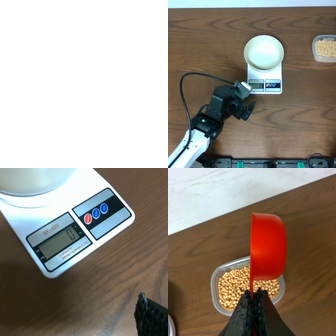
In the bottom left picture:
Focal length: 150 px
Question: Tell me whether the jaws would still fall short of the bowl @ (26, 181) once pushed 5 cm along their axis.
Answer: yes

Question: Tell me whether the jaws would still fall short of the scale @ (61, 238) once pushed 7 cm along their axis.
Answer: yes

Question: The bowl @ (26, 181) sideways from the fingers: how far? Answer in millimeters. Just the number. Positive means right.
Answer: -40

